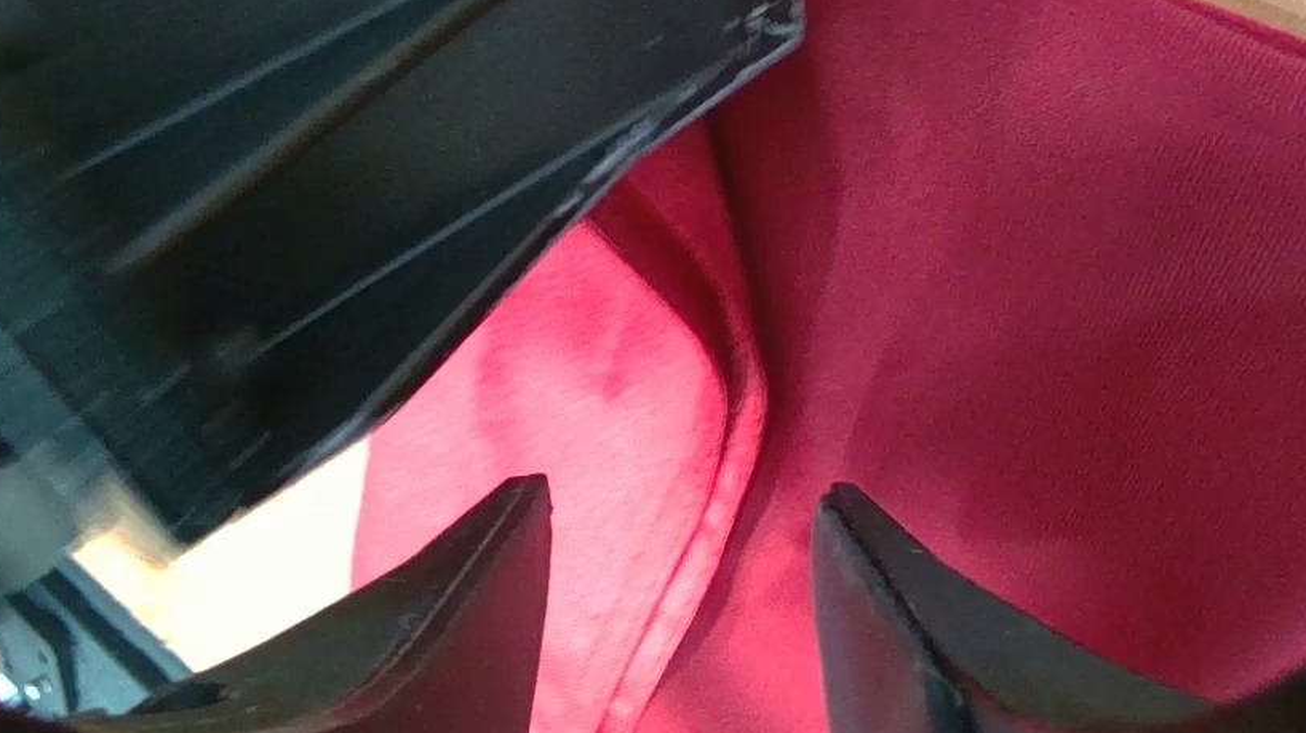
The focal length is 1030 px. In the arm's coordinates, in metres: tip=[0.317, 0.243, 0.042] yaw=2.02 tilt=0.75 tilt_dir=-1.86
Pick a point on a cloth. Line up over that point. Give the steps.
Cloth: at (1079, 270)
Where the gripper would land: (741, 454)
Gap right in the image ≈ 0.046 m
Gap up in the image ≈ 0.037 m
Image right, in the arm's axes = (cos(yaw), sin(yaw)) = (cos(2.02), sin(2.02)) = (-0.434, 0.901)
Image up, in the arm's axes = (-sin(yaw), cos(yaw)) = (-0.901, -0.434)
Move = gap right × image right + gap up × image up = 0.046 × (-0.434, 0.901) + 0.037 × (-0.901, -0.434) = (-0.053, 0.025) m
Target = tip + move = (0.317, 0.243) + (-0.053, 0.025) = (0.264, 0.268) m
Length of the move = √((-0.053)² + 0.025²) = 0.059 m
Lined up already (within 0.02 m)? 0.059 ≥ 0.02, so no
